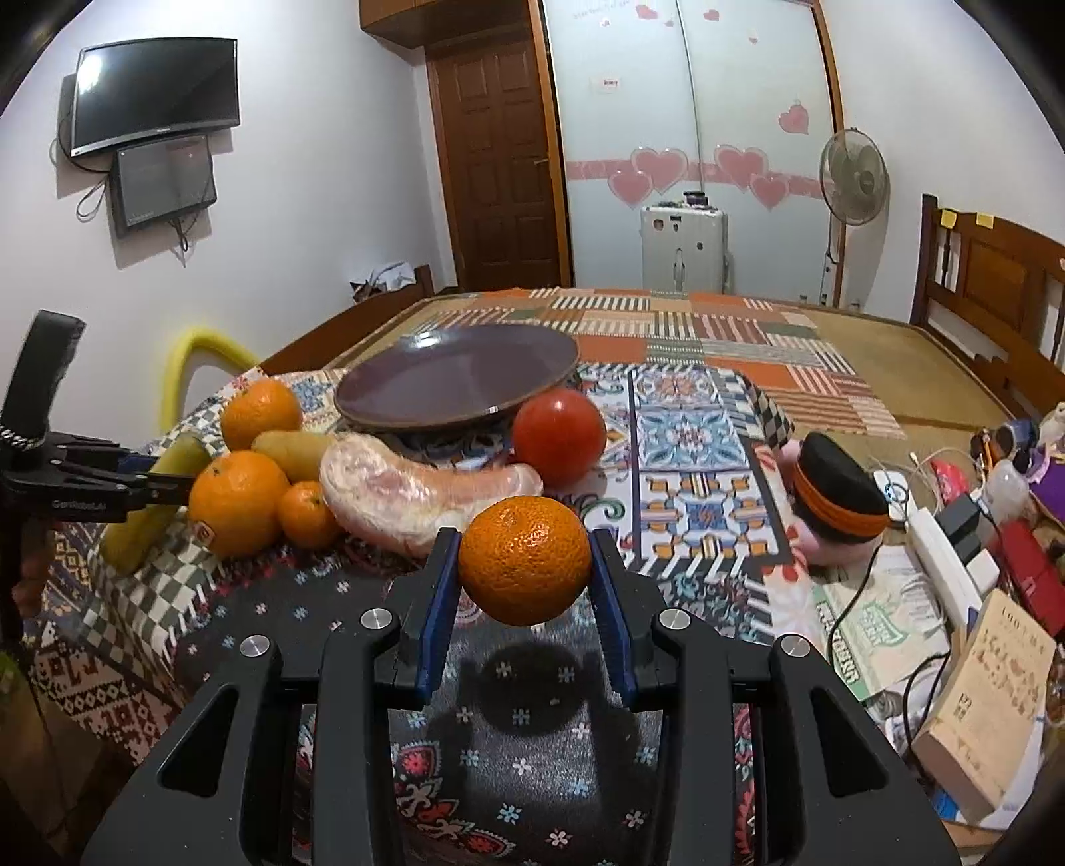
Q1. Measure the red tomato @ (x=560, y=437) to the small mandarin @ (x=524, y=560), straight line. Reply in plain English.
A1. 102 mm

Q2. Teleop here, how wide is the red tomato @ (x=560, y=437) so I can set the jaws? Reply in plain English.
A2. Approximately 47 mm.

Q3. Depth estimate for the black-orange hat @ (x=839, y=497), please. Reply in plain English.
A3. It's roughly 288 mm from the lens.

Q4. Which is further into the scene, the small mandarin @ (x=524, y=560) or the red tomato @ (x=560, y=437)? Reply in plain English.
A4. That's the red tomato.

